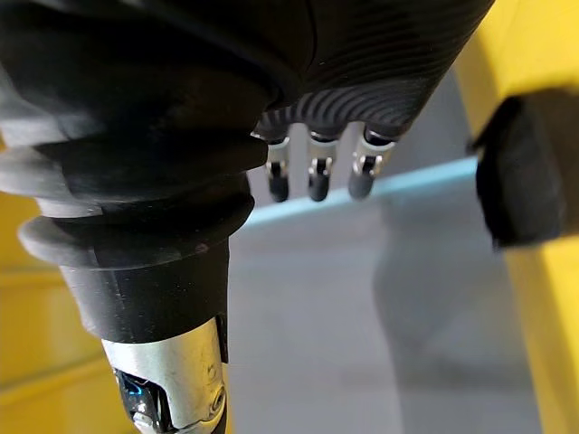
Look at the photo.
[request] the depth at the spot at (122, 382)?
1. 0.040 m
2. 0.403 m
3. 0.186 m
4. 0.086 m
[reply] 4
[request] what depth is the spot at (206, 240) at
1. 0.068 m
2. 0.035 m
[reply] 1
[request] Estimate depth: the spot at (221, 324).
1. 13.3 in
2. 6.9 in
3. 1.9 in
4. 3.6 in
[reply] 4
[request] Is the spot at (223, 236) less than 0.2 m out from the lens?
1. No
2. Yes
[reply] 2
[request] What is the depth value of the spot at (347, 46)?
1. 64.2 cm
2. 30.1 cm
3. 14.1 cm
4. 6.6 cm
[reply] 4
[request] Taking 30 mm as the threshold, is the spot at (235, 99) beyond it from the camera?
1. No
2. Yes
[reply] 2
